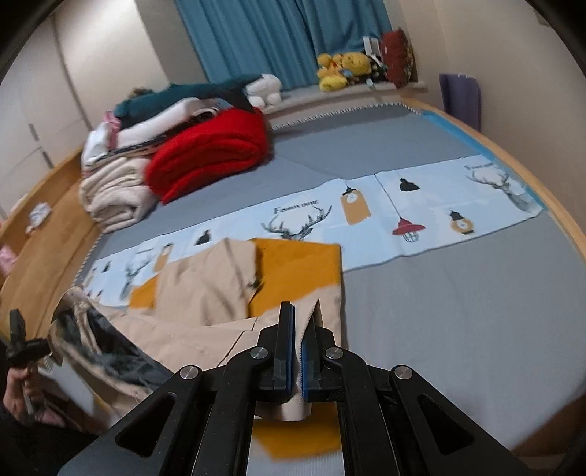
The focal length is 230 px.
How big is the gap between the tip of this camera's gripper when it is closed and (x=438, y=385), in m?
0.275

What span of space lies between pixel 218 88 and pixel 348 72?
76.6 centimetres

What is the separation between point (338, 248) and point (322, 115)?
1.053m

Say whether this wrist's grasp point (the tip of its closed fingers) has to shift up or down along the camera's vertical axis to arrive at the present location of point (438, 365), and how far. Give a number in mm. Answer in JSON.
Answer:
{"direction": "down", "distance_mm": 135}

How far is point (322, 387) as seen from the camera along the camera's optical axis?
0.067 metres

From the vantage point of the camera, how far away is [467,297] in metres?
0.294

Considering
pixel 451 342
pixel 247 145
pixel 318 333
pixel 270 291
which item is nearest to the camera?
pixel 318 333

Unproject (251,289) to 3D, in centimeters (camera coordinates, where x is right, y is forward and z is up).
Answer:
(-8.4, 43.9, -8.2)

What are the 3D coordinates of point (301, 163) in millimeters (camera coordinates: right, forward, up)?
(27, 785, 310)

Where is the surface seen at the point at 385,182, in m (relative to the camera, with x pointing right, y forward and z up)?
(0.254, 0.570, 0.183)

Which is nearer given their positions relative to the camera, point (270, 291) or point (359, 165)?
point (270, 291)

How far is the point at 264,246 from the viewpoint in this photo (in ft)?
1.711

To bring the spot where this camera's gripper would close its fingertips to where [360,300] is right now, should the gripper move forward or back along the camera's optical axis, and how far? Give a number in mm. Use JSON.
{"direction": "forward", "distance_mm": 241}

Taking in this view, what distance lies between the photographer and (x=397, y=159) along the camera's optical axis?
2.086 feet

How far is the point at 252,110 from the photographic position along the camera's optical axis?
3.074 ft

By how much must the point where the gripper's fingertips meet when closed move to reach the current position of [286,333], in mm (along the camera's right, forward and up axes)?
(-4, -37, 0)

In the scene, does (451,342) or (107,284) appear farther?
(107,284)

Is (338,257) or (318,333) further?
(338,257)

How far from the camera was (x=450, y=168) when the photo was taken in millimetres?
526

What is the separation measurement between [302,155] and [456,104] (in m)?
0.902

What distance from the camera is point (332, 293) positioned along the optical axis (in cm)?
37.5

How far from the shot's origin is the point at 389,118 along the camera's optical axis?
904 mm

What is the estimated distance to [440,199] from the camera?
0.463m

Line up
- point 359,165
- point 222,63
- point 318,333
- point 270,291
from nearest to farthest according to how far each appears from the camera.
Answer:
point 318,333
point 270,291
point 359,165
point 222,63

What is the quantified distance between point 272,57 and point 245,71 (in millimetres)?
256

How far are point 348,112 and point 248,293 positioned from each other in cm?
116.6

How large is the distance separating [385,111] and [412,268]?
3.439 feet
